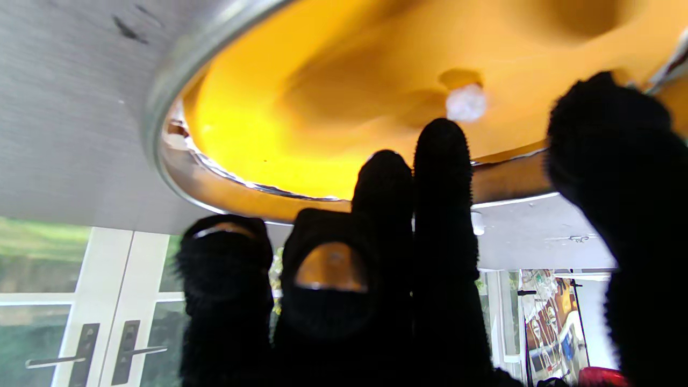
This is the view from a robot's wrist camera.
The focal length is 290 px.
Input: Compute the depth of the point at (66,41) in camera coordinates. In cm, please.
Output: approximately 7 cm
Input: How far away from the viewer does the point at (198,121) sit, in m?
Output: approximately 0.11 m
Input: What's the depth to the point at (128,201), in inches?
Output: approximately 9 in
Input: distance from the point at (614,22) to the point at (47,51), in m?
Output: approximately 0.14 m
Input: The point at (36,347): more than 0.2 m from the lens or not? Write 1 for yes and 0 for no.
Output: 1
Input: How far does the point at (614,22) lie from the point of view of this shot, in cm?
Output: approximately 7 cm
